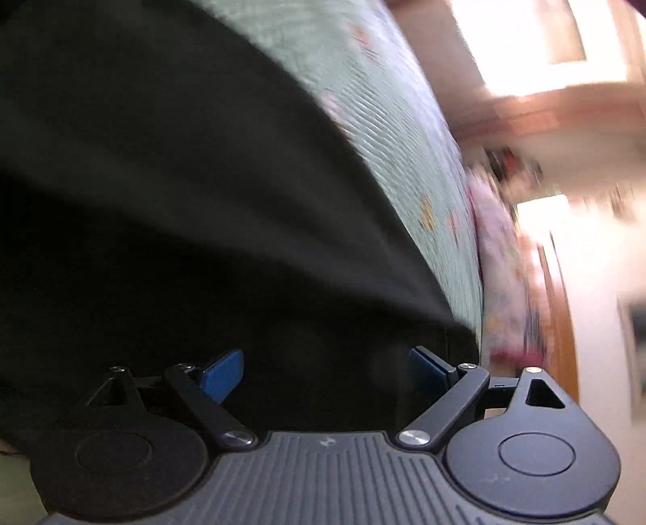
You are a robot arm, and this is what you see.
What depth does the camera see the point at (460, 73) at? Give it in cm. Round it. The camera is 178cm from the point at (460, 73).
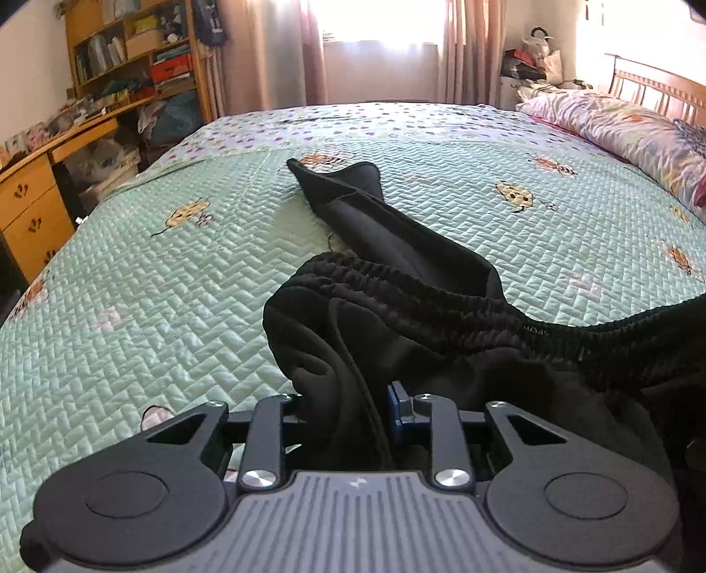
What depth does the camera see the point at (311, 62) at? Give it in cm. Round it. The camera is 179cm from the point at (311, 62).
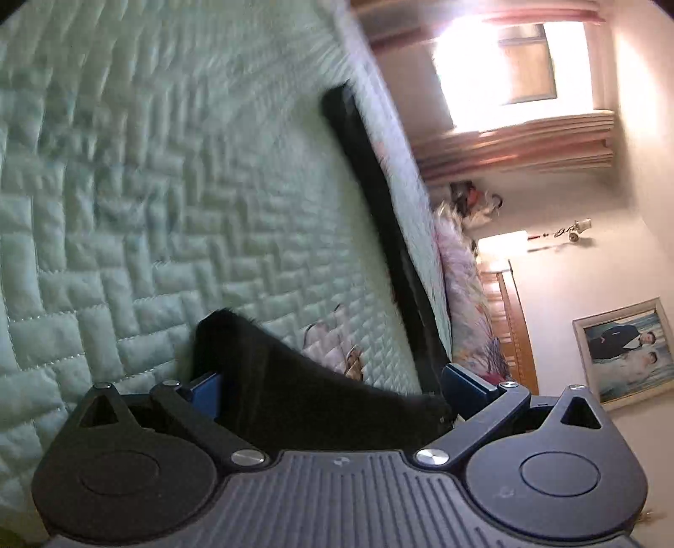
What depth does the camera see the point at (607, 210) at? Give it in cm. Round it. The camera is 224cm from the point at (607, 210).
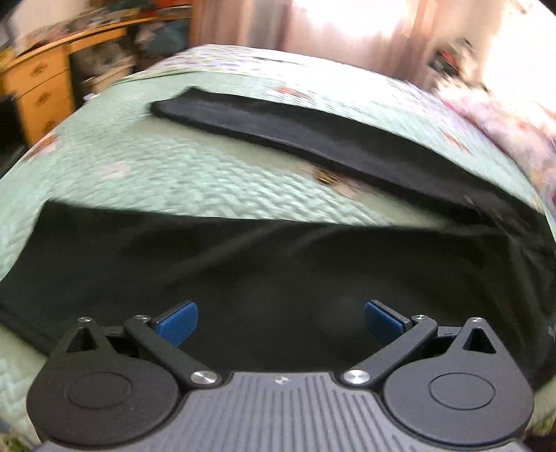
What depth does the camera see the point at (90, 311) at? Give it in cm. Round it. The camera is 18cm from the point at (90, 311).
